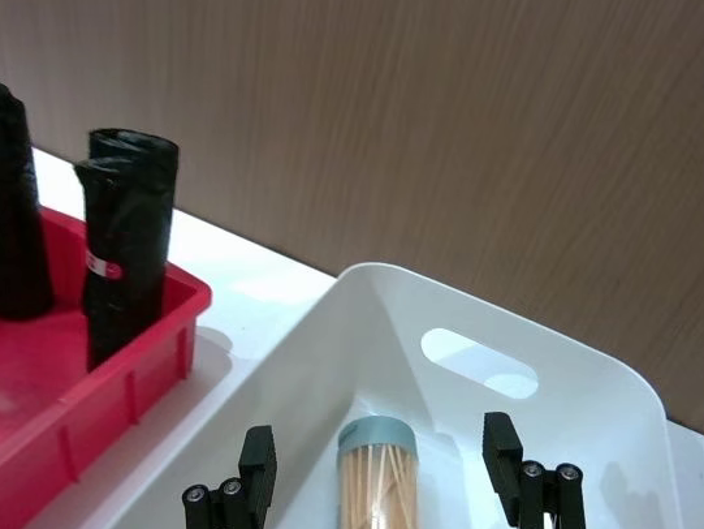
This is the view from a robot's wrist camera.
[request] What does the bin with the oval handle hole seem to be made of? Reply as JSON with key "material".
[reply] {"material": "plastic"}
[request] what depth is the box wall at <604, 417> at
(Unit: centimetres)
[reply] 30.4
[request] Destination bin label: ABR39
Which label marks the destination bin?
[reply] ABR39
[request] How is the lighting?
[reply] Bright and fairly even
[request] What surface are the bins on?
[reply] They are on a smooth white surface.
